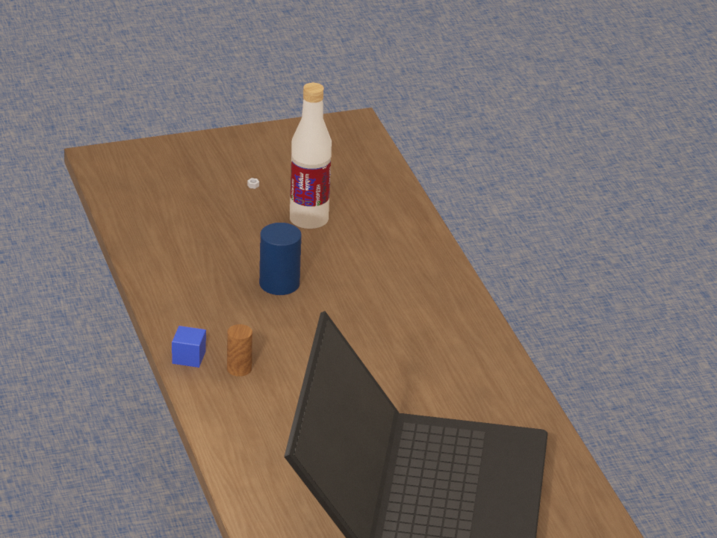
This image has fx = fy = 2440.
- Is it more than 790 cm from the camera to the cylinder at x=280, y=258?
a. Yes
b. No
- b
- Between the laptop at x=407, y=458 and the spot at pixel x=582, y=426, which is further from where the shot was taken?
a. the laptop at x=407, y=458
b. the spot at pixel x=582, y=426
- b
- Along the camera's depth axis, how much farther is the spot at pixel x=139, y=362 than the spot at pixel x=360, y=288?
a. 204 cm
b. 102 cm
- b
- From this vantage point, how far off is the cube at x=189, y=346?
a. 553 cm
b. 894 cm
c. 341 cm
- c
